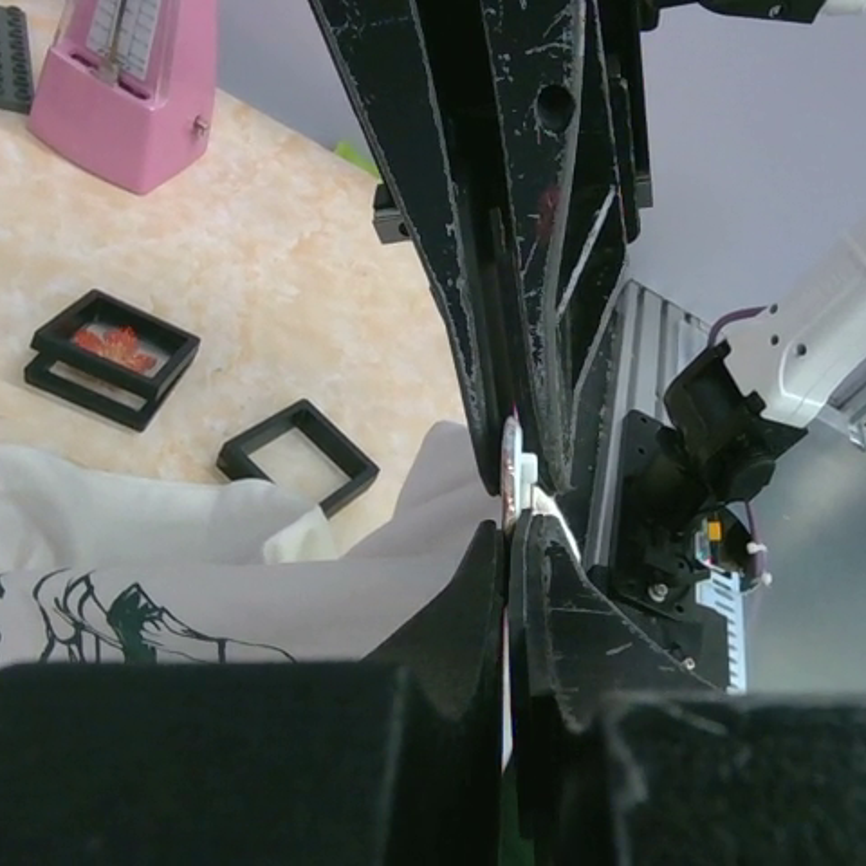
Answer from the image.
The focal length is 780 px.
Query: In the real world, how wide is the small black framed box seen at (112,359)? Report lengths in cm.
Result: Roughly 7.5 centimeters.
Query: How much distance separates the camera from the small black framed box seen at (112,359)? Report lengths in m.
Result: Looks like 0.447 meters.
